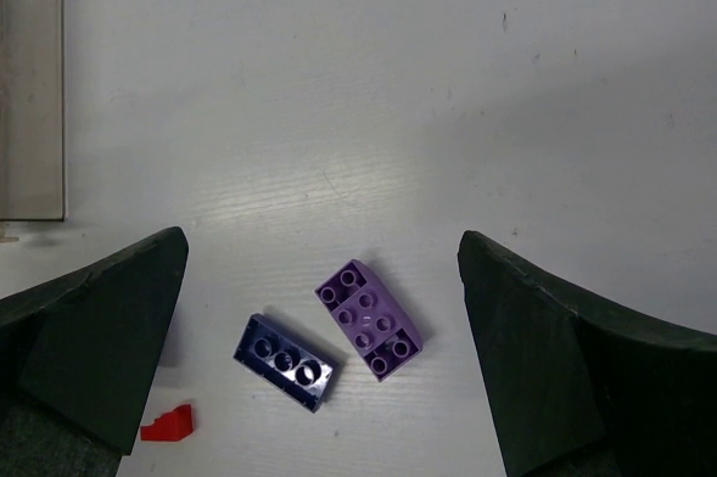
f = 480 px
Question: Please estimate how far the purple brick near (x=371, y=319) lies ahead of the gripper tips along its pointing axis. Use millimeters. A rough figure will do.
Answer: Roughly 35 millimeters.

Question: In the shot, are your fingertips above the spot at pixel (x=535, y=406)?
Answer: Yes.

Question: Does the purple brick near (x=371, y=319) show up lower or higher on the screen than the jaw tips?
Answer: Lower.

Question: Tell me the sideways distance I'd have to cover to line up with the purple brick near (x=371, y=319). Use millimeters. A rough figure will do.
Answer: 25 millimeters to the right.

